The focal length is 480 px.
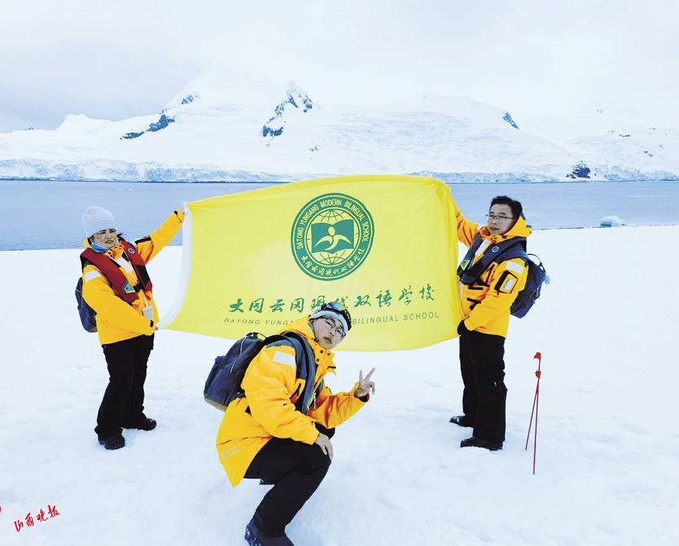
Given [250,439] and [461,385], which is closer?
[250,439]

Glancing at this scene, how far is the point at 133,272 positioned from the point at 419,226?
2.31 m

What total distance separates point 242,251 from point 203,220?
42cm

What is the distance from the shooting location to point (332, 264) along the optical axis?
4.16 m

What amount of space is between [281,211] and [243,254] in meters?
0.50

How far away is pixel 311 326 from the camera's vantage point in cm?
262

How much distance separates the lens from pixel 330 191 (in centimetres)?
409

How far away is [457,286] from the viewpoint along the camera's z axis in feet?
13.3

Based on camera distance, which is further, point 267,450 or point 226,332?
point 226,332

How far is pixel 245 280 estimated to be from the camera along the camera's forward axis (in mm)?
4164

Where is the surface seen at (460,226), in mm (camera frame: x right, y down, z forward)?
(1031, -392, 4086)

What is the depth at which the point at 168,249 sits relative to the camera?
37.2ft

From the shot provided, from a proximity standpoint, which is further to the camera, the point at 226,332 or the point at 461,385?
the point at 461,385

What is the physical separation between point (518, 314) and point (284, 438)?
2.02 meters

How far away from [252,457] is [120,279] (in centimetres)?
166

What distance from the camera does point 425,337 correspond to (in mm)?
4086

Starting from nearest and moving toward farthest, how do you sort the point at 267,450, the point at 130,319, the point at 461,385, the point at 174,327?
1. the point at 267,450
2. the point at 130,319
3. the point at 174,327
4. the point at 461,385

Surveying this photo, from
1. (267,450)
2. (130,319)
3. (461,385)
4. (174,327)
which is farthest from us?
(461,385)

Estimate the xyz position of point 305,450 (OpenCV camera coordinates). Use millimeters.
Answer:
(-174, 913, 2471)

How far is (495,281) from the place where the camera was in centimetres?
336

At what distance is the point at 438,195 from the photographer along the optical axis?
13.4ft

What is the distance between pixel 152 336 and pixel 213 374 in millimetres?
1434

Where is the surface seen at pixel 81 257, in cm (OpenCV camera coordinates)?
(-179, -10, 332)
